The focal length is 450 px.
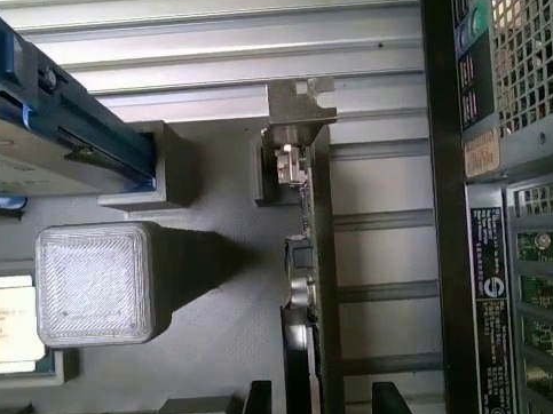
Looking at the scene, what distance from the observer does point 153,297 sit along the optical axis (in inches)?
4.14

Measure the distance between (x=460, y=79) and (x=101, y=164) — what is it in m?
0.177

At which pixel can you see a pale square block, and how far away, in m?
[97, 285], 0.103 m

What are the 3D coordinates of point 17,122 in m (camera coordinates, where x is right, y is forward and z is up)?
(-0.071, 0.125, 0.023)

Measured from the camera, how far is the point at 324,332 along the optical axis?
0.542ft

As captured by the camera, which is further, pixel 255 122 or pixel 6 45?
pixel 255 122

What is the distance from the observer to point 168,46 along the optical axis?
0.262 metres

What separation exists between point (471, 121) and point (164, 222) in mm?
167

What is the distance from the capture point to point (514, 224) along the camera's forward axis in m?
0.219

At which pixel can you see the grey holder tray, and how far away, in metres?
(220, 319), 0.242 metres

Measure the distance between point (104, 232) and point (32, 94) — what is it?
42 mm

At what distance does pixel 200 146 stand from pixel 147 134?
44 millimetres

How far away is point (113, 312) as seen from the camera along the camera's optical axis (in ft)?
0.337

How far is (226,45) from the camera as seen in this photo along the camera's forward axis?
260mm

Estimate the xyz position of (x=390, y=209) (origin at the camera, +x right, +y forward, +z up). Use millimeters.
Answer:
(64, 249, -2)

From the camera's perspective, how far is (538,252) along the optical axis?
0.724 feet

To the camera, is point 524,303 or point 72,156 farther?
point 524,303

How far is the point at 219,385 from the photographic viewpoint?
23.9 cm

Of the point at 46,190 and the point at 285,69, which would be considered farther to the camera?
the point at 285,69

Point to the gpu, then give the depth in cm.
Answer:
[301, 319], 17.1 cm
